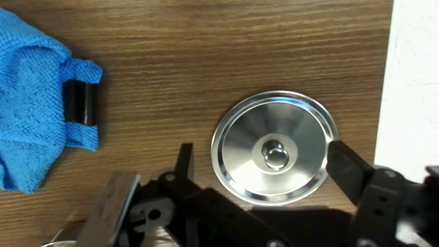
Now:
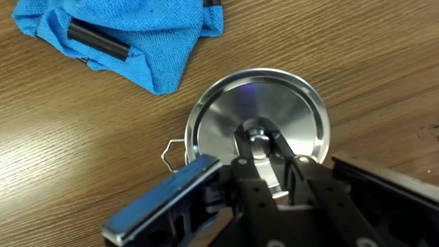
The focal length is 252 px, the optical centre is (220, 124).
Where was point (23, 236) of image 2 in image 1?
out of view
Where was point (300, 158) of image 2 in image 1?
moved
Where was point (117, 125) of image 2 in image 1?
out of view
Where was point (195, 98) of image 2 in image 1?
[61, 202]
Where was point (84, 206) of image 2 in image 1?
out of view
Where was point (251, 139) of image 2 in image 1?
moved
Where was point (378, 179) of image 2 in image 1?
on the gripper
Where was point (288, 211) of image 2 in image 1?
on the gripper
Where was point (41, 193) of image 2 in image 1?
out of view
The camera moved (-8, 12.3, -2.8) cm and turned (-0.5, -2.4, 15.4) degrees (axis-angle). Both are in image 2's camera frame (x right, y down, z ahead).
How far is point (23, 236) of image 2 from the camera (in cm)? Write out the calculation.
Same point in image 1: out of view, so can't triangulate
Depth by eye ≈ 29.6 cm
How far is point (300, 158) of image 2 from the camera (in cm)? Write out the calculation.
Same point in image 1: it moved, so can't triangulate
Depth by eye ≈ 13.0 cm
